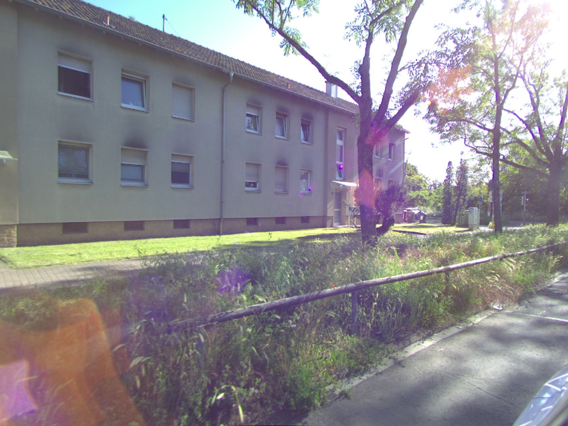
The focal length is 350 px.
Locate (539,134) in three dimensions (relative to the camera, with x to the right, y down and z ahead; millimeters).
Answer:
(13251, -3942, 18693)

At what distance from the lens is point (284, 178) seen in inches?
749

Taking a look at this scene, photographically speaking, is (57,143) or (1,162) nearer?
(1,162)

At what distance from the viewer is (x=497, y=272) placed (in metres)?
6.72

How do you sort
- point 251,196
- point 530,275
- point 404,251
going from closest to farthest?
point 530,275
point 404,251
point 251,196

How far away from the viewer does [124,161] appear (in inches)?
509

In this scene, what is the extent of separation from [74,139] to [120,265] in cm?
617

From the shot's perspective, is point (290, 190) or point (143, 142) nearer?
point (143, 142)

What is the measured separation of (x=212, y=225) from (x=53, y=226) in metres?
6.17

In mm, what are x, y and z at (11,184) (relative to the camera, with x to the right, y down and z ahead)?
(-8043, -812, 10154)

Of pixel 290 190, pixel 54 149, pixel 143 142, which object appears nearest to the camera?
pixel 54 149

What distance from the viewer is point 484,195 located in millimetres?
47826

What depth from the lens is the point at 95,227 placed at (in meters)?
12.1

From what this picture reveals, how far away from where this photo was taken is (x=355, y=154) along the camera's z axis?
77.4 feet

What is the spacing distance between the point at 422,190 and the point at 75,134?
59.8 meters

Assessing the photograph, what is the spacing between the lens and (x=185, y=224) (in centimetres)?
1481

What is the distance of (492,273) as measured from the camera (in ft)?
22.1

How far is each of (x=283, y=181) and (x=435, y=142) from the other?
9953 millimetres

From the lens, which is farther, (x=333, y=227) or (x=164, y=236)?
(x=333, y=227)

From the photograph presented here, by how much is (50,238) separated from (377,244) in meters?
10.2

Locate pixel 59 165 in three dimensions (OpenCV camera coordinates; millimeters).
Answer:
(-7488, -1509, 11529)

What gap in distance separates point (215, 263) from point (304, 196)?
13.4 metres

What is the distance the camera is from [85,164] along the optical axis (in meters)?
12.1
